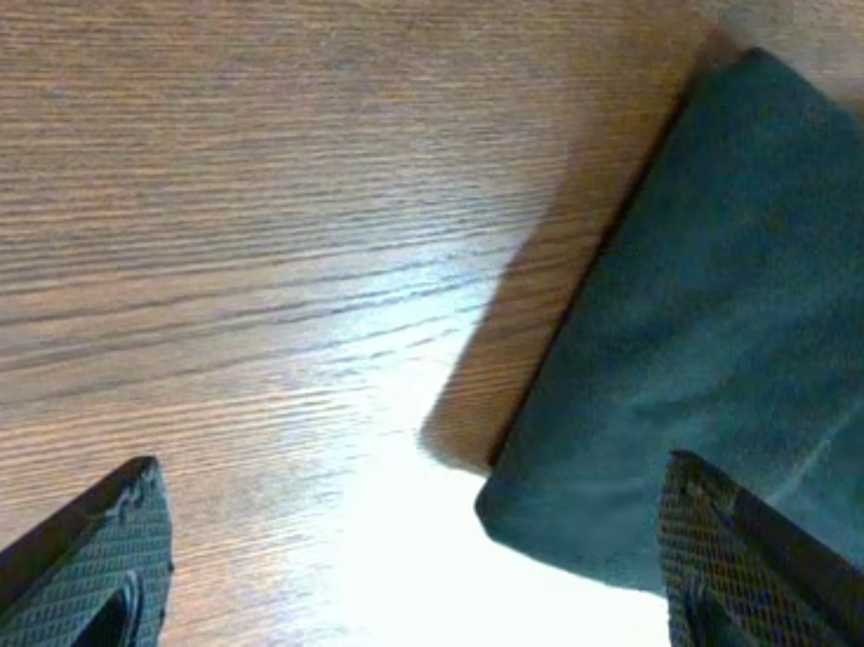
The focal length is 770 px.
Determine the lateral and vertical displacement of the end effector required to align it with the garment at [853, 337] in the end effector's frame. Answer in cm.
right 13, then down 6
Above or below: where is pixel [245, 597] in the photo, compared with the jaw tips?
below
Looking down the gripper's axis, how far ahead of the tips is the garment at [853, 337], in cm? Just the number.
12
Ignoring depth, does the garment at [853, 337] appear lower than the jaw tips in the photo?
no
